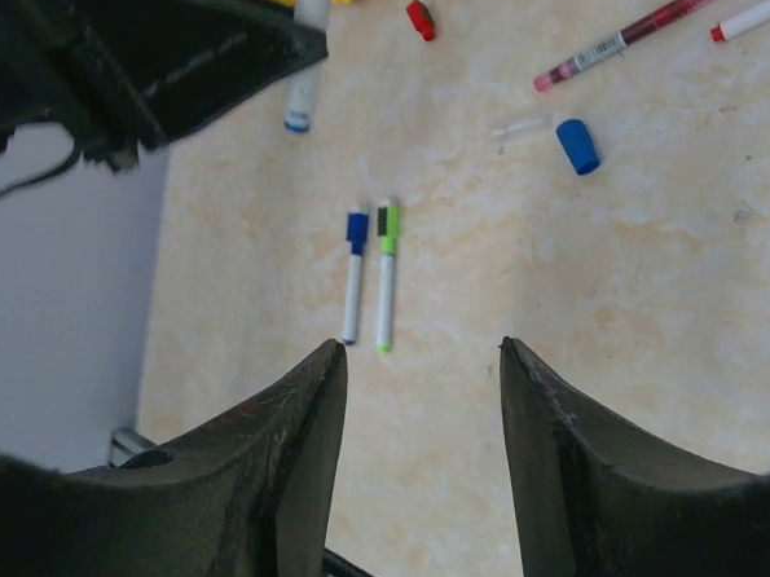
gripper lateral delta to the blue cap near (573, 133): Right 3.2 in
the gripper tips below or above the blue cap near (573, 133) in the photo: Below
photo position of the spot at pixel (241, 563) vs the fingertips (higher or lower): Lower
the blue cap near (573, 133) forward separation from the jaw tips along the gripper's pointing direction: 7.5 in
